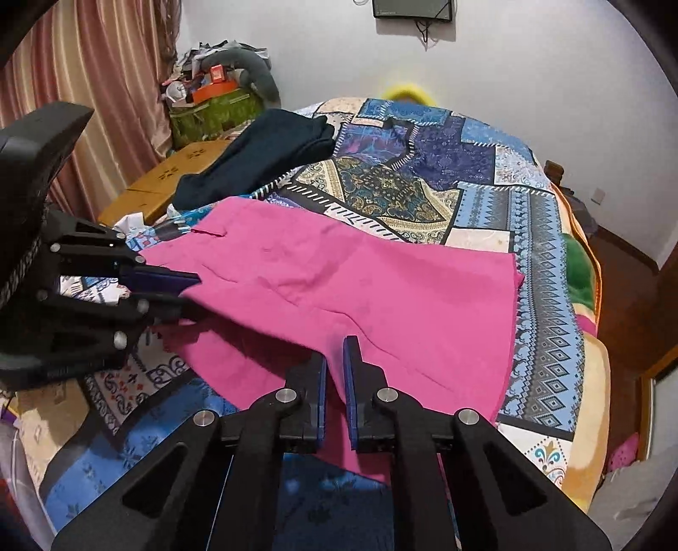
- Report the depth value at the spot at 421,382.
- 5.9 in
- I need to know: is the spot at 528,410 over 4 in from the camera? Return a boolean.
- true
- Relative to the camera, is the spot at 330,213 nearer than the spot at 479,251? Return a boolean.
- false
- Which one is more in the foreground, the spot at 194,119 or the spot at 237,130?
- the spot at 237,130
- Tell me the distance from the viewpoint to the spot at 127,266.
- 5.0 in
